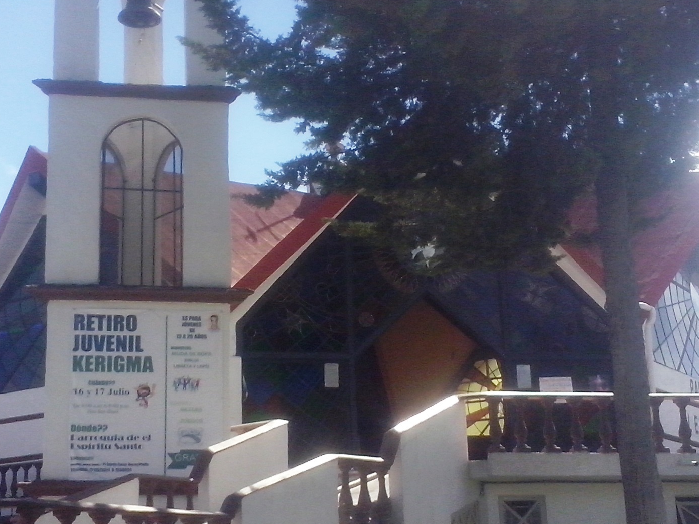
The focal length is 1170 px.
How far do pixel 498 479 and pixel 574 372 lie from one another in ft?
15.2

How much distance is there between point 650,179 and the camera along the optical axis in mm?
9963

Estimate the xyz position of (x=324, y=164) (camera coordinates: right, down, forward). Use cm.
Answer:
(-22, -85, 1020)

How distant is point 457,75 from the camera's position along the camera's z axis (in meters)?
9.19

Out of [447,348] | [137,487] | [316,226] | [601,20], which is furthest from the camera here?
[447,348]

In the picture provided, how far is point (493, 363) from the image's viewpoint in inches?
716

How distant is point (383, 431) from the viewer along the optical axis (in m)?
17.5

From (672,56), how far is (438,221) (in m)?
2.31

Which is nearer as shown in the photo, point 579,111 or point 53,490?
point 579,111

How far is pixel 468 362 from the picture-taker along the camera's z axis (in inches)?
729

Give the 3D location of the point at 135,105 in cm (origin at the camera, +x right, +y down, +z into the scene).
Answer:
(-263, -192, 1419)

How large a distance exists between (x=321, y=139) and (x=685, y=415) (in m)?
5.92

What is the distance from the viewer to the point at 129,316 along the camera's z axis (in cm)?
1342

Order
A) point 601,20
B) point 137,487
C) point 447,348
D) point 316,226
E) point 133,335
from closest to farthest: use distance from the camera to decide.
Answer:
point 601,20 < point 137,487 < point 133,335 < point 316,226 < point 447,348

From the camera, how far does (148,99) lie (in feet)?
46.7

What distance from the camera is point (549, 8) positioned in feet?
28.7

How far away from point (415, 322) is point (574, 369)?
11.1 ft

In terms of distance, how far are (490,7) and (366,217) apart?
339 inches

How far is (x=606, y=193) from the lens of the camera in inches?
386

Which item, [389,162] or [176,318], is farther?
[176,318]

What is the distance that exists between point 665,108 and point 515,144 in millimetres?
1238

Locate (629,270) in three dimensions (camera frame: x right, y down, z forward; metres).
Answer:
(2.28, 0.07, 9.68)
